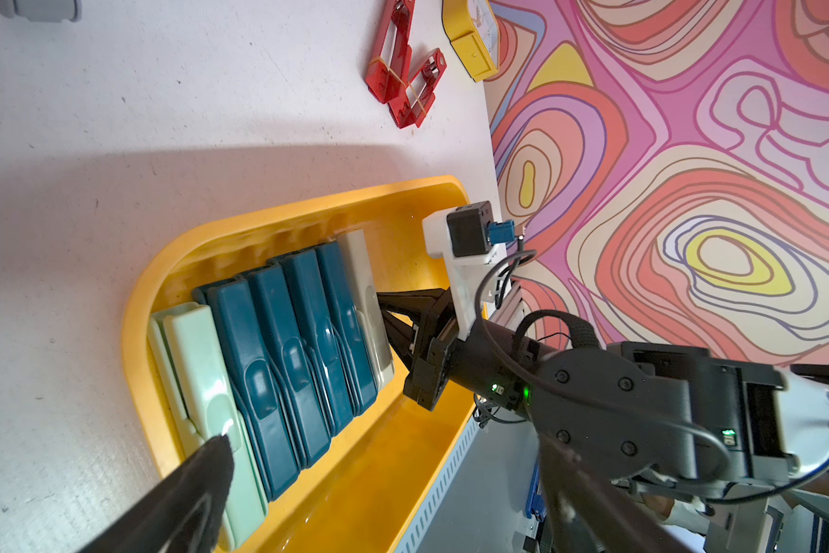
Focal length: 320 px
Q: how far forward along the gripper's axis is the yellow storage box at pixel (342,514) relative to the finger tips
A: ~83 mm.
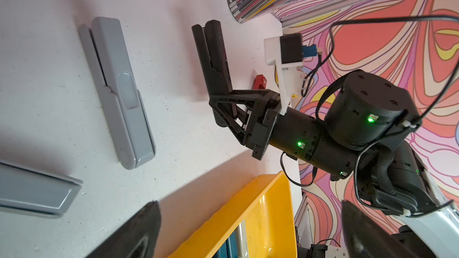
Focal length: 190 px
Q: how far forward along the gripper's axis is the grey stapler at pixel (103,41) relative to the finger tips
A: ~117 mm.
